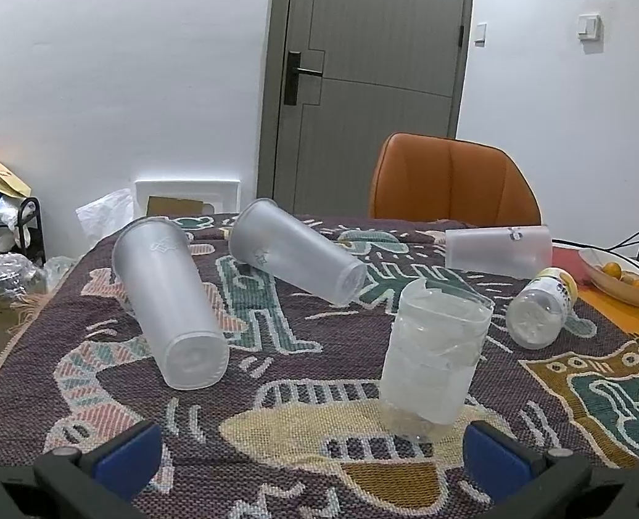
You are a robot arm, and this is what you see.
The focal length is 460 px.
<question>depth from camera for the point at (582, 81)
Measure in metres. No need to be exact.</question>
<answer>1.17</answer>
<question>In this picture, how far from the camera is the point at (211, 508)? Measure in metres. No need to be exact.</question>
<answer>0.23</answer>
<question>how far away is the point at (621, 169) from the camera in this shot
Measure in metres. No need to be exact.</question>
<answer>1.05</answer>
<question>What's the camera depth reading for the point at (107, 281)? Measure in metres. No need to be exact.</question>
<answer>0.48</answer>
